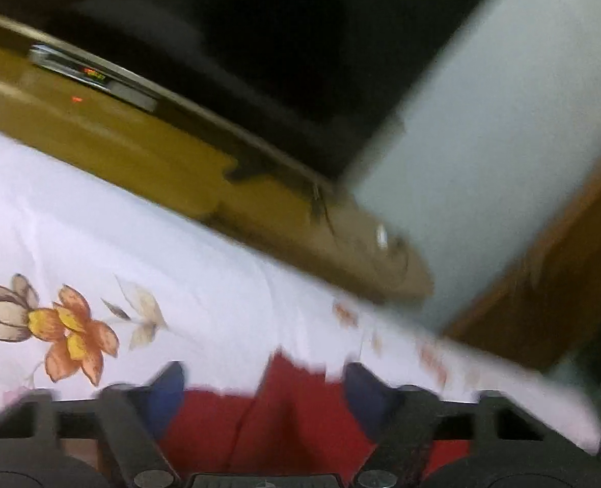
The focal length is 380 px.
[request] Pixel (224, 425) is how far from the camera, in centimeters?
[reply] ~15.2 centimeters
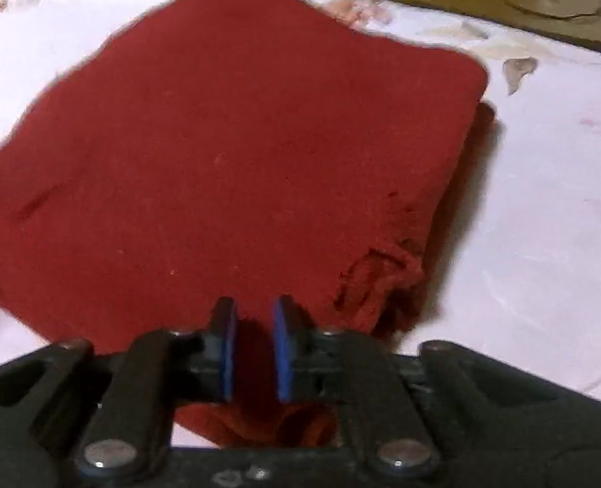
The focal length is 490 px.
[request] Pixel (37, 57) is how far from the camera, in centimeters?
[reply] ~33.7 centimeters
